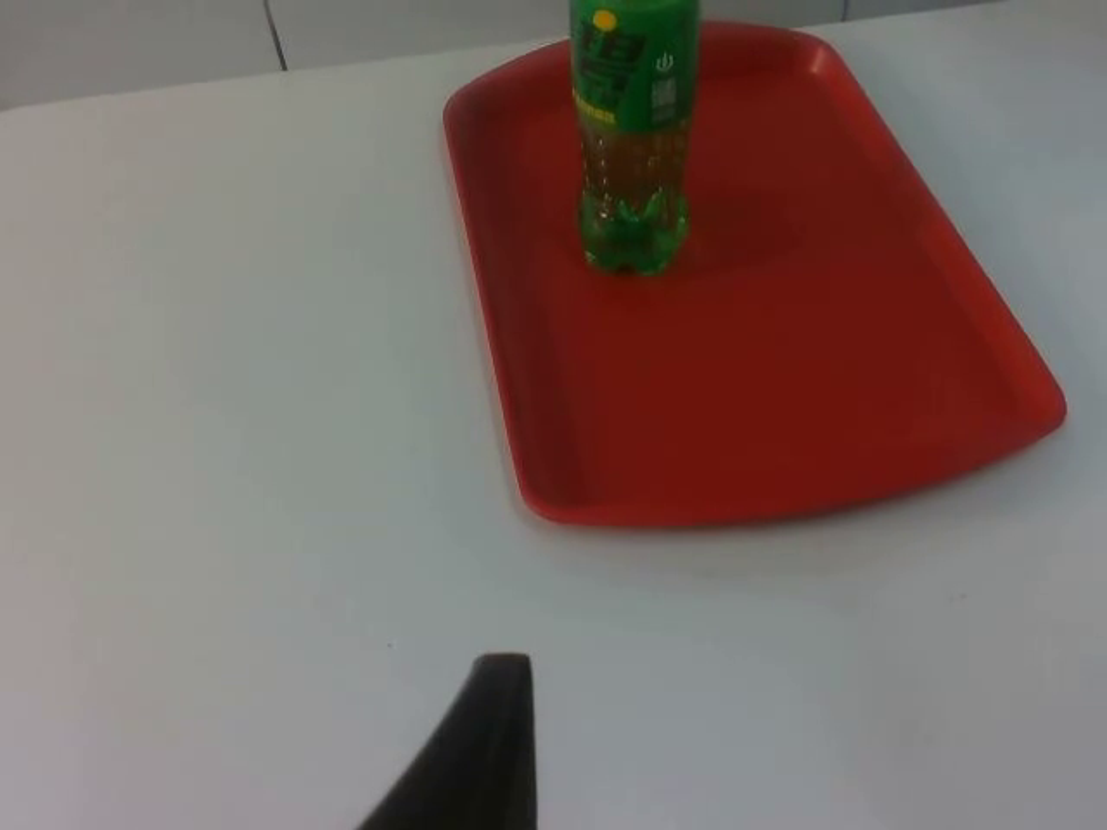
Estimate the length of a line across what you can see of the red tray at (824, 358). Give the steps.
Physical size ≈ 25.6 cm
Edge pixels: (486, 319), (950, 224)
Apparent size = √((950 − 486)² + (319 − 224)²) = 474 px
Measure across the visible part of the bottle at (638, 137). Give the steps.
Physical size ≈ 5.1 cm
Edge pixels: (582, 137), (687, 137)
Apparent size = 687 − 582 = 105 px
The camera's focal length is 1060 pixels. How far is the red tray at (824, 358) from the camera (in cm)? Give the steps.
Depth = focal length × physical size ÷ apparent size = 1060 × 25.6 ÷ 474 = 57.2 cm
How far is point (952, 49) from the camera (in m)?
0.707
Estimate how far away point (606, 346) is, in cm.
54.2
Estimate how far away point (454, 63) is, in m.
0.721
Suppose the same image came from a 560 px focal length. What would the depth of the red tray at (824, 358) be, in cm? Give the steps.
Depth = focal length × physical size ÷ apparent size = 560 × 25.6 ÷ 474 = 30.2 cm
